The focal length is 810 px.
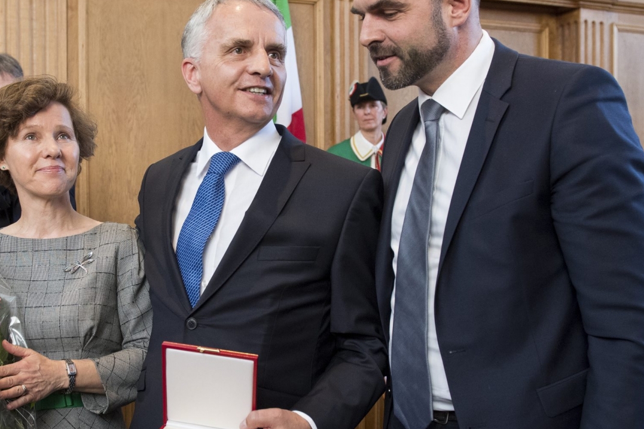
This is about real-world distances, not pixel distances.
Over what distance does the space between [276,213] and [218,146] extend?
0.94ft

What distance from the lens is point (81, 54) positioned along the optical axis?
3805 millimetres

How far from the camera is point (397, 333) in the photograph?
5.30 feet

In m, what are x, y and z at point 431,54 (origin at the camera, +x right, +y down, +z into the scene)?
(0.21, -0.31, 1.61)

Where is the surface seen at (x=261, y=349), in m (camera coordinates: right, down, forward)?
(-0.12, 0.27, 1.61)

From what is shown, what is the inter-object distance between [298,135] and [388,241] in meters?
2.34

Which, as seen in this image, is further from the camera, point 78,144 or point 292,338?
point 78,144

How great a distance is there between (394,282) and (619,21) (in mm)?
4213

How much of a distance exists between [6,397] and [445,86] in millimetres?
1082

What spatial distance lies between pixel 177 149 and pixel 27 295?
2350 millimetres

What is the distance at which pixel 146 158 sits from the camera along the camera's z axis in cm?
401

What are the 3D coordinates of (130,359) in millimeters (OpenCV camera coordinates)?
(-435, 332, 1794)

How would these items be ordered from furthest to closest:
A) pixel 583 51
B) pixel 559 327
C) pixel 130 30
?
pixel 583 51, pixel 130 30, pixel 559 327

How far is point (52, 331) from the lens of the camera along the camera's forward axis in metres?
1.78

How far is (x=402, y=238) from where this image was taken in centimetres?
161

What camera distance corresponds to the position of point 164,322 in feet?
5.61

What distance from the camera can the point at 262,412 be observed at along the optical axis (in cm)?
148

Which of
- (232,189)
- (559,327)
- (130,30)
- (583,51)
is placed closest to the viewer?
(559,327)

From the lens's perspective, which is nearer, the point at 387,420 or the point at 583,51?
the point at 387,420

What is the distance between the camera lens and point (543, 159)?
147 cm

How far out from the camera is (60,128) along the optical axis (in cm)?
194

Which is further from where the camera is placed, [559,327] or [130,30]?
[130,30]

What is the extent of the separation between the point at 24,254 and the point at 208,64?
624mm
